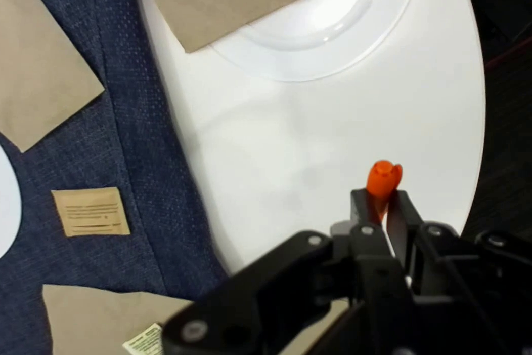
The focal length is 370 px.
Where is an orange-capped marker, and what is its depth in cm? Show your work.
Position in the image: (385, 174)
Endpoints: (367, 182), (391, 193)
Size in the image = sqrt((391 - 367)^2 + (193 - 182)^2) = 26 px
Real size: about 1.1 cm
Distance = focal length * real size / size in the image = 370 * 1.1 / 26 = 15.7 cm
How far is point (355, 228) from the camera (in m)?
0.13
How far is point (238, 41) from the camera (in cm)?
28.7
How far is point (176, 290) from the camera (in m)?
0.36
